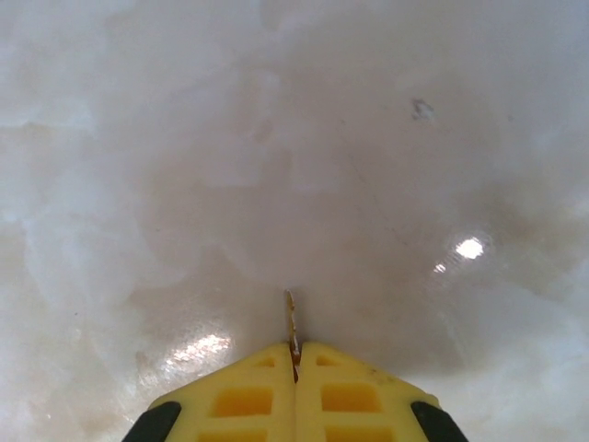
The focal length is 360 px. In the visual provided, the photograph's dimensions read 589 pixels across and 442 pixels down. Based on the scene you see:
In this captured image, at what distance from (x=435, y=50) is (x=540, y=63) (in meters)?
0.021

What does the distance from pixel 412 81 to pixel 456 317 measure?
0.182 ft

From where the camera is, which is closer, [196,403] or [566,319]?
[196,403]

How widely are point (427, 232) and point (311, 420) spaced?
47 mm

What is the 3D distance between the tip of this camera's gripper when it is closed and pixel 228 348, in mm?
18

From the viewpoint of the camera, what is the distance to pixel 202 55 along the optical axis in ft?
0.243

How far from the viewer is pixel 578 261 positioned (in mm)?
81

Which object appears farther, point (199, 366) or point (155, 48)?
point (199, 366)

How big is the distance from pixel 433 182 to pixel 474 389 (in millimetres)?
56

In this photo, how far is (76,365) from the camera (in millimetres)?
98

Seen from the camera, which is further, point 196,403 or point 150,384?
point 150,384

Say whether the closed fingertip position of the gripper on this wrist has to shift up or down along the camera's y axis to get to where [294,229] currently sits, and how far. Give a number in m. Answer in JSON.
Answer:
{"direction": "up", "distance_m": 0.034}

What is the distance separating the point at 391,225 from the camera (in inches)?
3.22

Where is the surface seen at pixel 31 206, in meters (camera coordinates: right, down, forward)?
(-0.063, -0.004, 0.086)

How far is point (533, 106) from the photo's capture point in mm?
73

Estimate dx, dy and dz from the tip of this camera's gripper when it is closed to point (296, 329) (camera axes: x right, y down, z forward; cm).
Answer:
(0.0, -0.9, -0.2)

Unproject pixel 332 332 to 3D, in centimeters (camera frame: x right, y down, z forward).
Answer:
(0.9, 2.7, 9.0)

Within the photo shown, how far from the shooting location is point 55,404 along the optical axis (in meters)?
0.102

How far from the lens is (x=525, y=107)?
7.3 centimetres

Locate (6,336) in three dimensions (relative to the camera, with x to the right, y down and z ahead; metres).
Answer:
(-0.078, 0.030, 0.097)

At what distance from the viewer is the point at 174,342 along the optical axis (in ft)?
0.308

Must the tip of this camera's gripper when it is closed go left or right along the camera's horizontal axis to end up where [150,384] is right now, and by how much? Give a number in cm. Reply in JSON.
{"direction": "left", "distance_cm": 4.0}

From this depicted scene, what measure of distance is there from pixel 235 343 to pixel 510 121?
0.081 m

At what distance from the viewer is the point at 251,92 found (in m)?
0.076

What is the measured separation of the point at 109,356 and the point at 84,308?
0.049 feet
